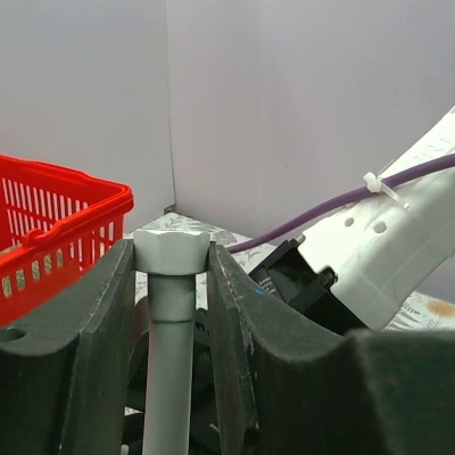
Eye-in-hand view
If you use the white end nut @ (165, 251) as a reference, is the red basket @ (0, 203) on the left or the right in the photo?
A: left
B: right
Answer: A
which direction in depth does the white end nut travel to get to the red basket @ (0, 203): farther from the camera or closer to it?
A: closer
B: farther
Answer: B
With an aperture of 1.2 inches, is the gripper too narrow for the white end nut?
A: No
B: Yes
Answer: A
